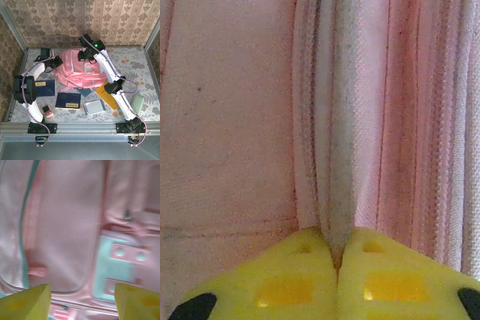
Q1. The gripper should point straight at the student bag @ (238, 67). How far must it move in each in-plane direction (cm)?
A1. 2 centimetres to the left and 4 centimetres up

